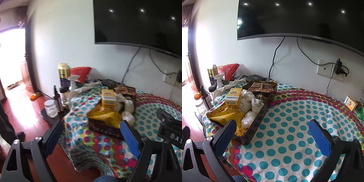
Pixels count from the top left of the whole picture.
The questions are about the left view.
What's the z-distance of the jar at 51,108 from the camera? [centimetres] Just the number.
51.1
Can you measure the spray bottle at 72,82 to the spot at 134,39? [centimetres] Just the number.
49.4
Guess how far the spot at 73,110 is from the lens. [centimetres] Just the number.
38.9
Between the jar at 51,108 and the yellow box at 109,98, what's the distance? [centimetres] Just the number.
39.3
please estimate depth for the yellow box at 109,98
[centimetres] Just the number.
31.3
